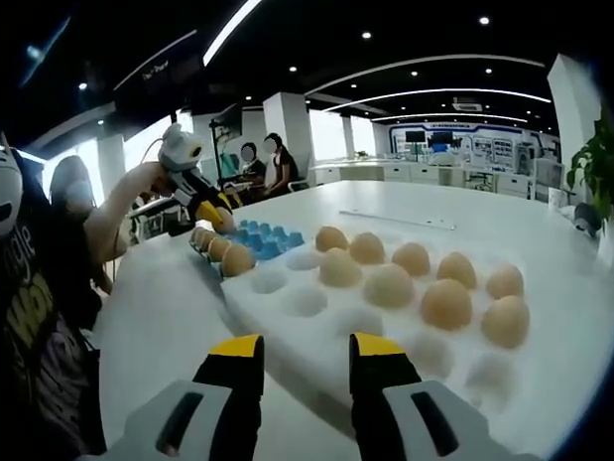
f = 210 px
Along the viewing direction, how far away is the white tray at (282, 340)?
135 millimetres
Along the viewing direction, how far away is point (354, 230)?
401 millimetres
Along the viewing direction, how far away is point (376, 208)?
550 millimetres
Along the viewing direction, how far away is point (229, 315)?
203 millimetres
